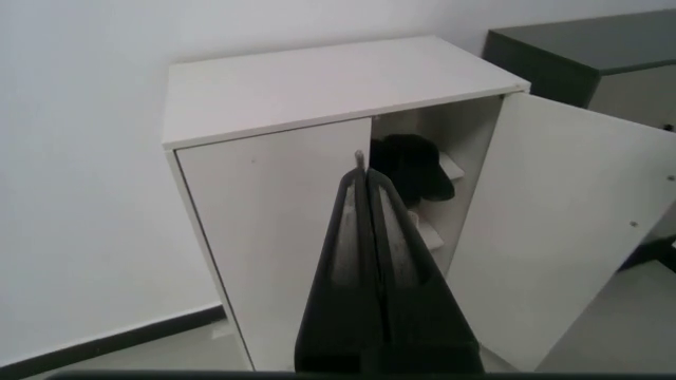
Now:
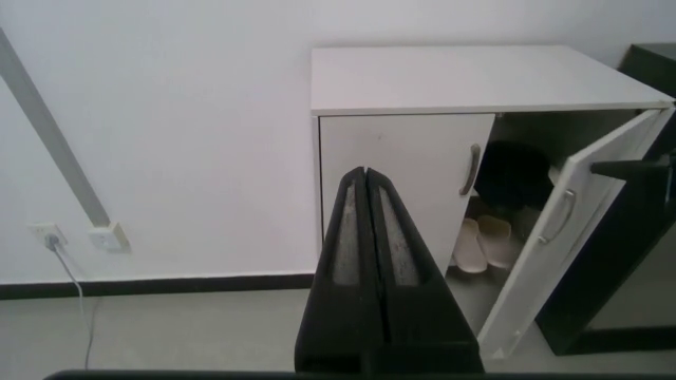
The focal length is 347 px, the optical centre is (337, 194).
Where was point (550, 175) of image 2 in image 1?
[442, 163]
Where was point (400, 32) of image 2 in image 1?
[269, 38]
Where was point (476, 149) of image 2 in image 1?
[360, 155]
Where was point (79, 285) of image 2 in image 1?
out of view
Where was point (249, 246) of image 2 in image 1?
[154, 290]
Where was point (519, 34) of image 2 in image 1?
[389, 29]
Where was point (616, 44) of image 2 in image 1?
[477, 31]
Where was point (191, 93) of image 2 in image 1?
[31, 134]
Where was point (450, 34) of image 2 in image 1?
[322, 35]
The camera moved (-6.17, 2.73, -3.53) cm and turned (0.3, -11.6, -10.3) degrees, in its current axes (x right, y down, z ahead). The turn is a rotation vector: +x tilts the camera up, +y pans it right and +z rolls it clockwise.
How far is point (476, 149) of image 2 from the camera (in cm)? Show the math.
Match in image 1: (360, 155)
Lens distortion: small
Without the rotation = (360, 155) rotated by (-0.3, 11.6, 10.3) degrees = (439, 167)
Disparity in x = 439 - 476 = -37 px
Pixels from centre = 439 - 337 = 102 px
Depth = (focal length * move right - pixels from centre * move ahead) / disparity = (347 * (-6.17) - 102 * (-3.53)) / (-37) = (-2140.99 - (-360.06)) / (-37) = -1780.93 / (-37) = 48.1 cm
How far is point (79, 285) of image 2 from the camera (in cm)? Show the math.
Match in image 1: out of view, so can't triangulate
Estimated depth: about 99.4 cm
